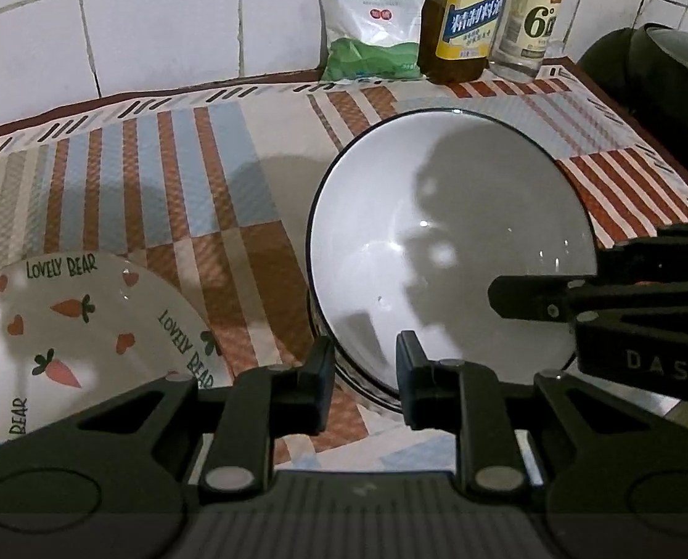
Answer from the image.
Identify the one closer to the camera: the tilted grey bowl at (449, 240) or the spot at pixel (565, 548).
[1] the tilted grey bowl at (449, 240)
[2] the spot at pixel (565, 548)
2

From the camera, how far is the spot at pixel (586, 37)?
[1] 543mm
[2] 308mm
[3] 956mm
1

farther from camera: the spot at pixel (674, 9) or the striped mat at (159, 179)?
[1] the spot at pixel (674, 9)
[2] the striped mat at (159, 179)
1

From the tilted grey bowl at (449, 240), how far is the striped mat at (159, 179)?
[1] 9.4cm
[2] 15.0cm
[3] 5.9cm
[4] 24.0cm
4

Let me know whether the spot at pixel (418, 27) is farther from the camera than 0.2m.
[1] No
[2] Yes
2

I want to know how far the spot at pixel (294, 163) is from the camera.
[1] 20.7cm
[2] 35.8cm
2

